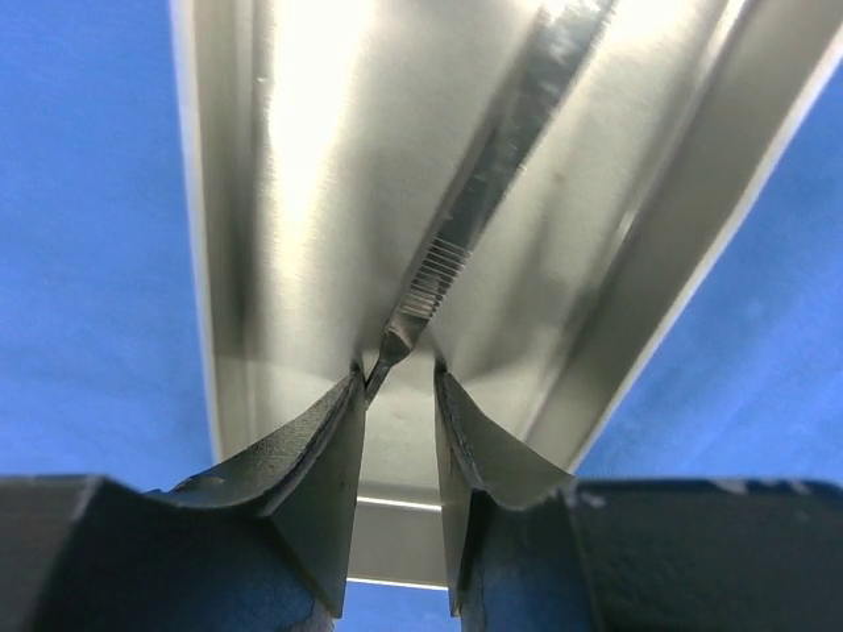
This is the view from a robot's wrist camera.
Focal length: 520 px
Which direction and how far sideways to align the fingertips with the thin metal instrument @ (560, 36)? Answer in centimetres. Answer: right 3.0 centimetres
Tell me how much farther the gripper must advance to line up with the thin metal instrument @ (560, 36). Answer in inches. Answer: 0.6 inches
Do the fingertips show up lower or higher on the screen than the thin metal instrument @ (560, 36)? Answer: lower
